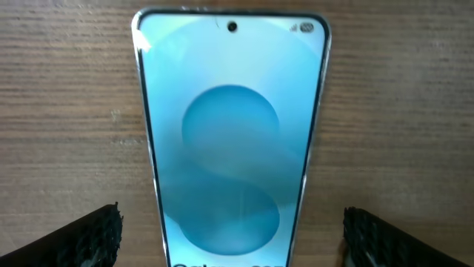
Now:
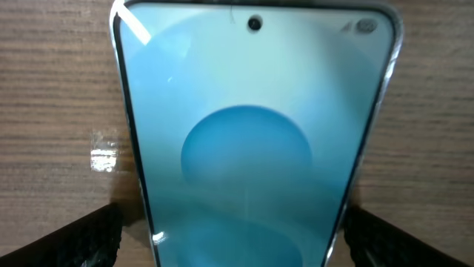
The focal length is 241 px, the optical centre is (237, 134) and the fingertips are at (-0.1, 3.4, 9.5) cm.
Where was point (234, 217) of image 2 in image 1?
[223, 177]
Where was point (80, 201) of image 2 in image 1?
[100, 170]
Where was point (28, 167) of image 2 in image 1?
[60, 142]
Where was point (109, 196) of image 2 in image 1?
[123, 165]
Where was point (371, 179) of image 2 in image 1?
[329, 146]
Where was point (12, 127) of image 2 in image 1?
[51, 109]
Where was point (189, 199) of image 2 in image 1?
[187, 162]
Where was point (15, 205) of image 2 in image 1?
[47, 175]
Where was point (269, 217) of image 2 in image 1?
[250, 176]
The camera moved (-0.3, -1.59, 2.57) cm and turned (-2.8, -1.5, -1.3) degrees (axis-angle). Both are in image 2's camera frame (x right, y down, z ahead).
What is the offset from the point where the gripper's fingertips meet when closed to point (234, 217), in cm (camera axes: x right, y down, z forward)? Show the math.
Match in image 1: (223, 177)
Lens distortion: small
With the camera's turn undone = (223, 177) rotated by (2.8, 1.5, 1.3) degrees = (229, 165)
Disparity in y = 165 - 217 = -52 px
Pixels from centre = 165 - 134 = 31 px
Depth = (focal length * move down - pixels from centre * move ahead) / disparity = (241 * (-1.59) - 31 * 2.57) / (-52) = (-383.19 - 79.67) / (-52) = -462.86 / (-52) = 8.9 cm
Right of the camera = (x - centre x) * depth / focal length = (234 - 237) * 8.9 / 241 = -0.1 cm
Down from the camera = (y - centre y) * depth / focal length = (217 - 134) * 8.9 / 241 = 3.1 cm
Offset = (right, down, depth) - fingertips = (-0.1, 3.1, 8.9) - (-0.1, 3.4, 9.5) = (0.0, -0.3, -0.6) cm
Between the fingers? yes
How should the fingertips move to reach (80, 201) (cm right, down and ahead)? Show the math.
Match in image 1: (100, 170)
Lens distortion: small
With the camera's turn undone = (100, 170) rotated by (2.8, 1.5, 1.3) degrees = (108, 155)
Disparity in y = 155 - 201 = -46 px
Pixels from centre = 155 - 134 = 21 px
Depth = (focal length * move down - pixels from centre * move ahead) / disparity = (241 * (-1.59) - 21 * 2.57) / (-46) = (-383.19 - 53.97) / (-46) = -437.16 / (-46) = 9.5 cm
Right of the camera = (x - centre x) * depth / focal length = (80 - 237) * 9.5 / 241 = -6.2 cm
Down from the camera = (y - centre y) * depth / focal length = (201 - 134) * 9.5 / 241 = 2.6 cm
Offset = (right, down, depth) - fingertips = (-6.2, 2.6, 9.5) - (-0.1, 3.4, 9.5) = (-6.1, -0.8, 0.0) cm
Between the fingers? no
